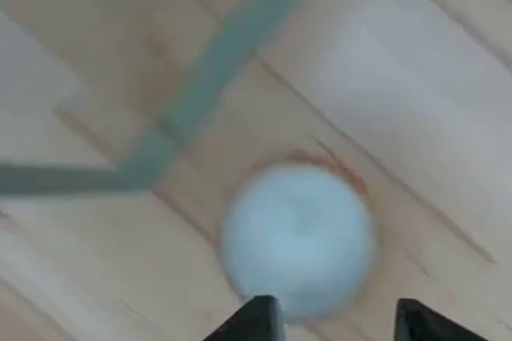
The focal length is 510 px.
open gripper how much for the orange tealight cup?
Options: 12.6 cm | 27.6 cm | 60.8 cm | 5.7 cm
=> 5.7 cm
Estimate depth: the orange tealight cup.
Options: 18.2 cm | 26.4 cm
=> 18.2 cm
